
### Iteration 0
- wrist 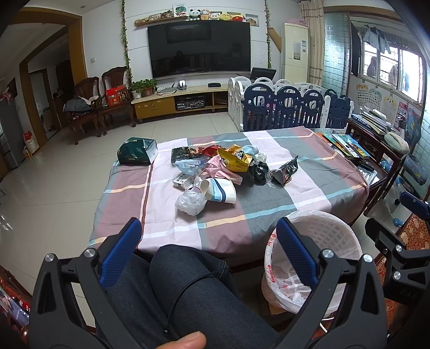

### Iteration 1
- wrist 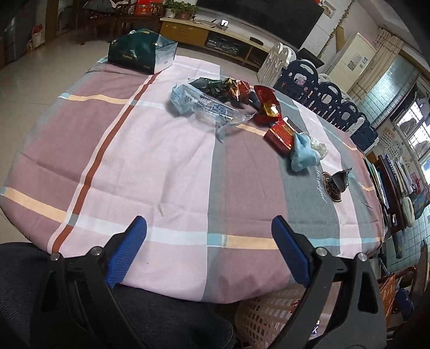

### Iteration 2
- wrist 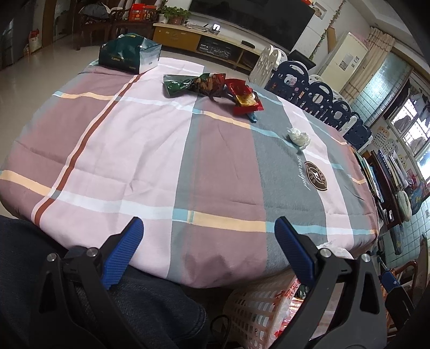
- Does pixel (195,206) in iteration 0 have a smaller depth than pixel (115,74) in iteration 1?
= no
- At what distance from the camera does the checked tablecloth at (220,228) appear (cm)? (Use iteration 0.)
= 38.7
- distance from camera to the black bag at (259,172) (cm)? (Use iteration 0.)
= 49.7
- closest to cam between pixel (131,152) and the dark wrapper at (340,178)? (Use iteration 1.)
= pixel (131,152)
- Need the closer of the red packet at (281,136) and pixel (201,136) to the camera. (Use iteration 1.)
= pixel (201,136)
